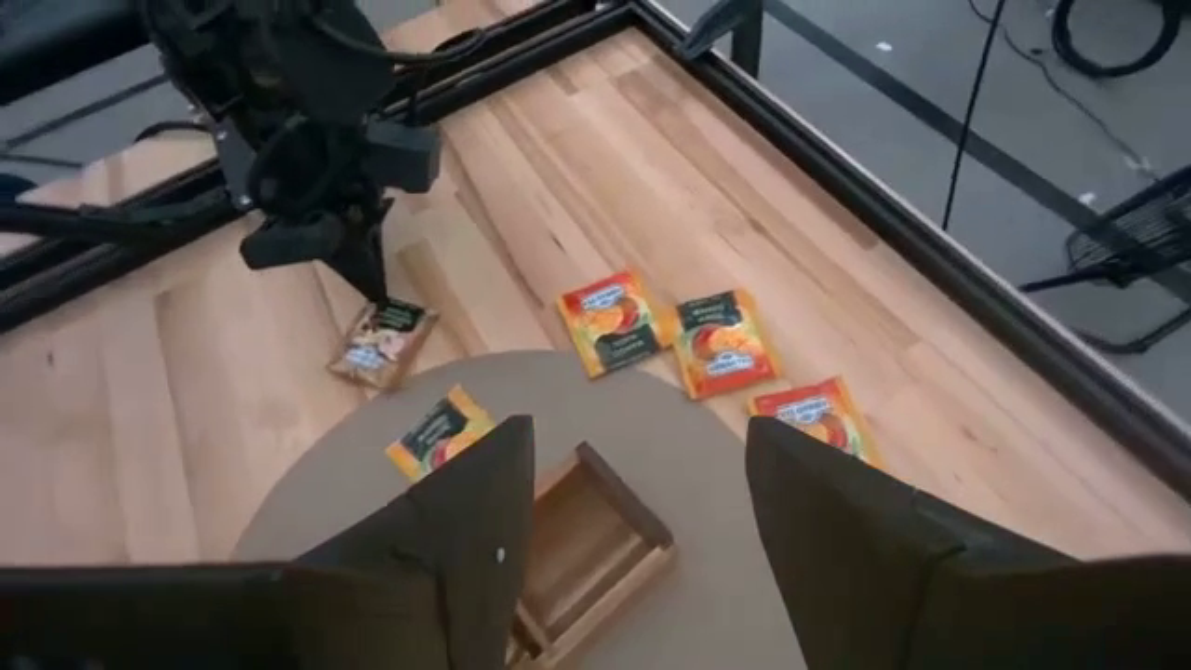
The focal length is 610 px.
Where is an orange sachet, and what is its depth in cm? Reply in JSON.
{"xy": [726, 356], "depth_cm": 41.4}
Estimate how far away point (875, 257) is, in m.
0.442
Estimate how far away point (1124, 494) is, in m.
0.340
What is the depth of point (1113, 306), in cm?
128.2
